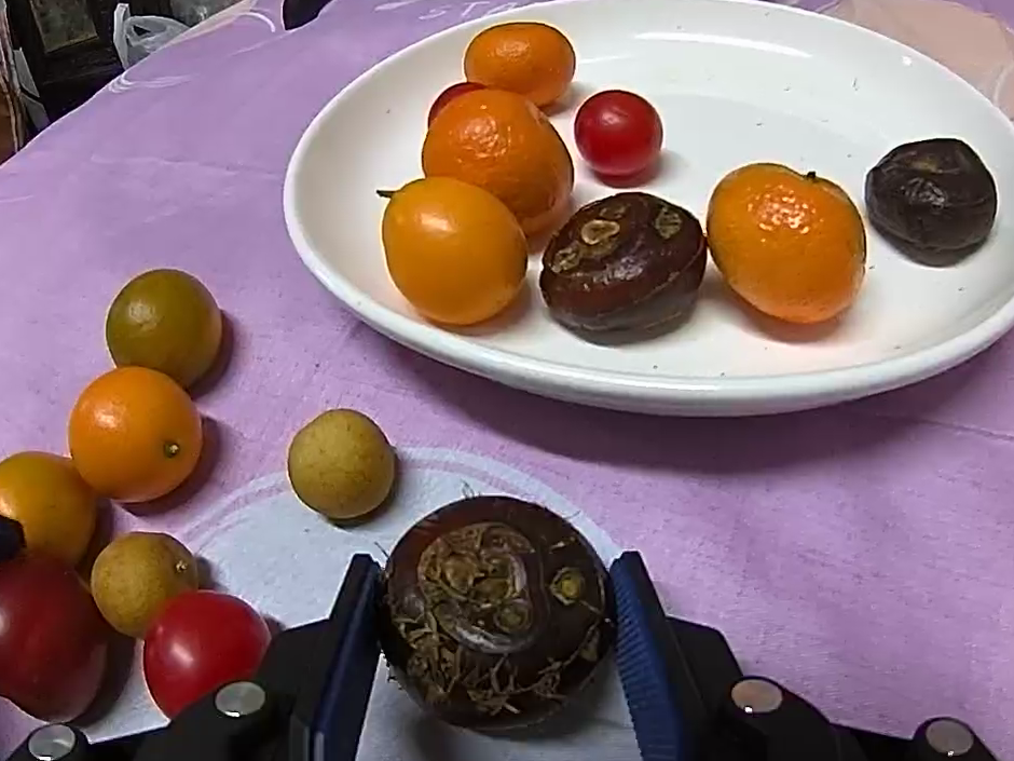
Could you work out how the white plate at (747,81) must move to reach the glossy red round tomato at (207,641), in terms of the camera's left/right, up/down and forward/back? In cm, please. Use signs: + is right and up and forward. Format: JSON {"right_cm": -16.3, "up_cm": -18.5, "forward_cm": -13.4}
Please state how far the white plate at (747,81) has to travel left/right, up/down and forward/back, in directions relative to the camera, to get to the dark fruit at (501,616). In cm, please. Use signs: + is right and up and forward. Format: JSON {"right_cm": -10.6, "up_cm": -17.3, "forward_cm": -14.6}
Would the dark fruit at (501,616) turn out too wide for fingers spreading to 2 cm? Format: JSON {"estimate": true}
